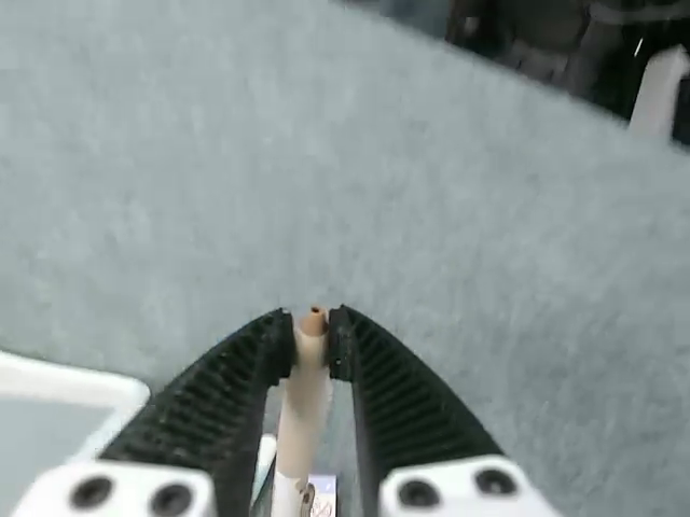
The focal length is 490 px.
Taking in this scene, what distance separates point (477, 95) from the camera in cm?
34.5

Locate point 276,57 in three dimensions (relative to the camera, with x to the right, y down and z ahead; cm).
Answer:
(-4.3, -13.7, 34.5)

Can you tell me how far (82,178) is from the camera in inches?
12.38

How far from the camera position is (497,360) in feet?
0.970

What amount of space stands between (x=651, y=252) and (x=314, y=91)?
248 millimetres

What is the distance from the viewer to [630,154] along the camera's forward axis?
13.33 inches

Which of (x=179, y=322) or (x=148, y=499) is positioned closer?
(x=148, y=499)

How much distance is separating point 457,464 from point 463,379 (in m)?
0.224

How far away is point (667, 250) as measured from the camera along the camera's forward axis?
0.321 metres

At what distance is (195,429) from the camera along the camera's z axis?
0.087 meters

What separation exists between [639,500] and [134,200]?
0.349 m

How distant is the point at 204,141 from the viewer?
0.325m

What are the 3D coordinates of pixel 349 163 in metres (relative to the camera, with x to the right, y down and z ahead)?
(0.008, -0.060, 0.326)

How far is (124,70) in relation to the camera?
0.337 meters

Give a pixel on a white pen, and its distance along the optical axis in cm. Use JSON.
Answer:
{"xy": [304, 378], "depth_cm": 13.7}

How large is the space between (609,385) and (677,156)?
0.555 feet

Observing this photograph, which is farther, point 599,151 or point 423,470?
point 599,151
